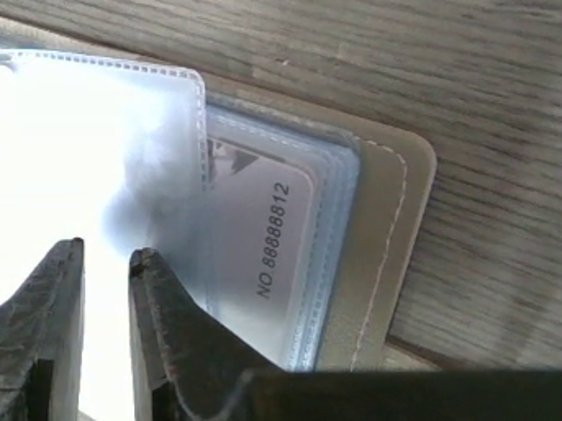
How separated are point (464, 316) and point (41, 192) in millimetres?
87

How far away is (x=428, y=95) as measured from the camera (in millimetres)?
118

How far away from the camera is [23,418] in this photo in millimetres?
62

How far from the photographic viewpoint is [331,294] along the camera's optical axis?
5.46 inches

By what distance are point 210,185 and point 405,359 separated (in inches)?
1.87

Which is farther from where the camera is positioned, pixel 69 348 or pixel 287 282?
pixel 287 282

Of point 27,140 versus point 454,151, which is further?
point 27,140

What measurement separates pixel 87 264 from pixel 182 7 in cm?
6.0

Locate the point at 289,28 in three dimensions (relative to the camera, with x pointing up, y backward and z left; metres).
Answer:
(0.031, -0.122, -0.001)

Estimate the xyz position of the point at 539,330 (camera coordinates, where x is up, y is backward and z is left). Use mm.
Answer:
(-19, -127, -40)

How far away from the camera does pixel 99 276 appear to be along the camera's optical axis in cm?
15.2

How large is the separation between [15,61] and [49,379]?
0.085 m

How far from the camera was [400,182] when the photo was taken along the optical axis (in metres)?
0.126

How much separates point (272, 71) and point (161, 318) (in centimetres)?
5.0

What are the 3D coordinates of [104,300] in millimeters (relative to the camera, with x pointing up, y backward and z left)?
(-20, -155, 39)

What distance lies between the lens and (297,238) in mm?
131

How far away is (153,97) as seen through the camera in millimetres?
131

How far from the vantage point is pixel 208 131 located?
12.9 centimetres

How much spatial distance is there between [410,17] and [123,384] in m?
0.106

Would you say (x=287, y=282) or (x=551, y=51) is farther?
(x=287, y=282)

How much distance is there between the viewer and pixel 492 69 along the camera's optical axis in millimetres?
113
